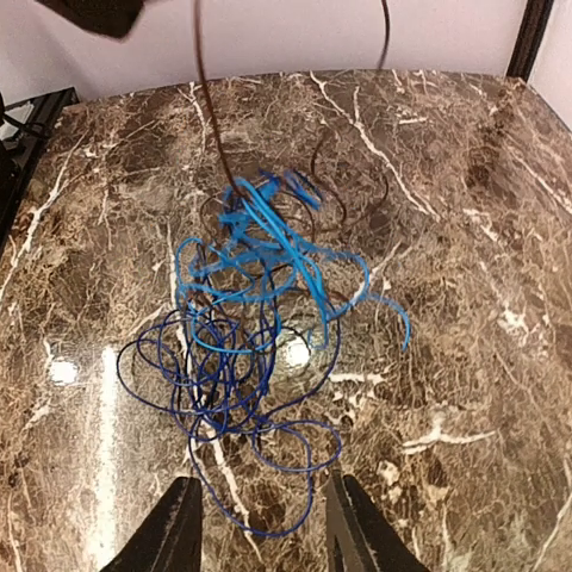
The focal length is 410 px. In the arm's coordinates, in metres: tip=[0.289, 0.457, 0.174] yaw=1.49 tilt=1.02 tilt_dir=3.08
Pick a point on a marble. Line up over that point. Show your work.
Marble: at (501, 440)
Spot straight below the gripper: (272, 511)
Error right in the image ~ 0.161 m
Error up in the image ~ 0.033 m
Image right, in the arm's axes = (cos(yaw), sin(yaw)) = (cos(1.49), sin(1.49)) = (0.081, 0.997)
Image up, in the arm's axes = (-sin(yaw), cos(yaw)) = (-0.997, 0.081)
Move = error right * image right + error up * image up = 0.161 * (0.081, 0.997) + 0.033 * (-0.997, 0.081) = (-0.020, 0.163) m
Goal = tip + move = (0.289, 0.457) + (-0.020, 0.163) = (0.269, 0.620) m
Distance to move = sqrt((-0.020)**2 + 0.163**2) = 0.164 m
Already lined up (within 0.02 m)? 0.164 >= 0.02, so no
